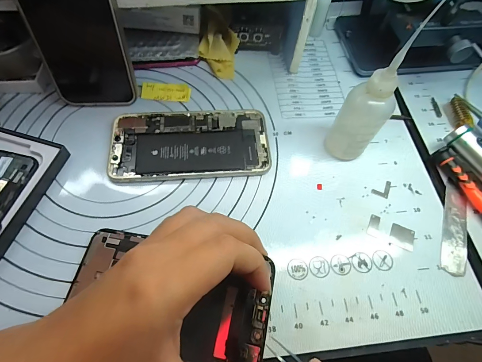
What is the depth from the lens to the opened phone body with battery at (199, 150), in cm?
27.8
